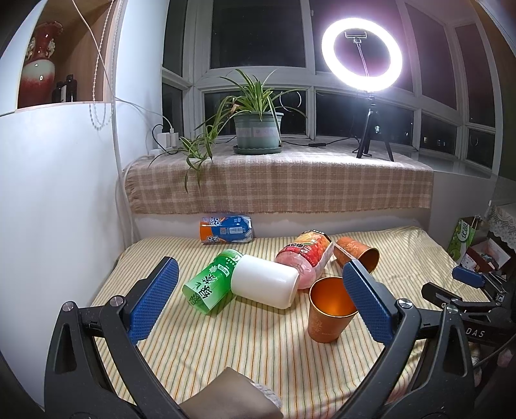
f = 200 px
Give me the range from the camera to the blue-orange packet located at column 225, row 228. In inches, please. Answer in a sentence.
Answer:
The distance between the lens and the blue-orange packet located at column 225, row 228 is 18 in.
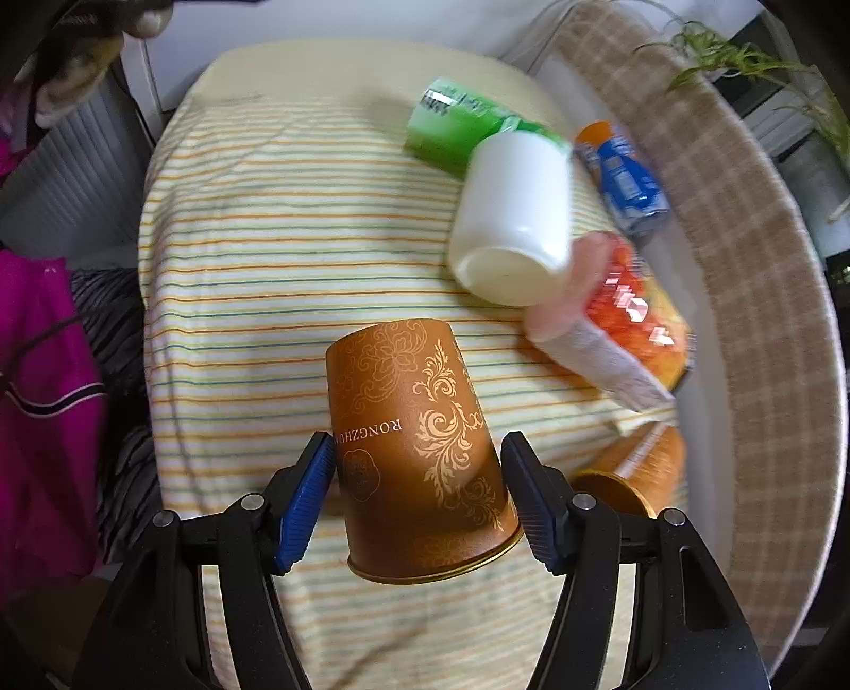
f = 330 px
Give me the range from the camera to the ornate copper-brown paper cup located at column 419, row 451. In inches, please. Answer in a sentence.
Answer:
The distance between the lens and the ornate copper-brown paper cup located at column 419, row 451 is 4 in.
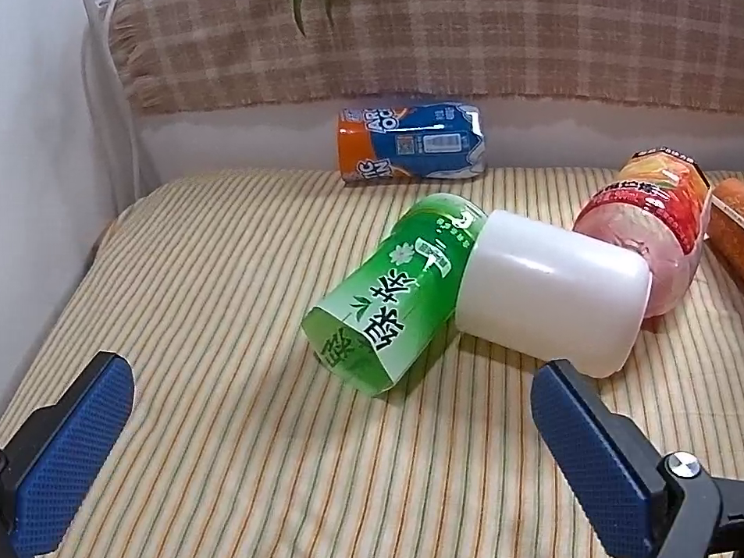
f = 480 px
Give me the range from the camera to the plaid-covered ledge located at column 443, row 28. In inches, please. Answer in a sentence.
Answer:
The distance between the lens and the plaid-covered ledge located at column 443, row 28 is 14 in.
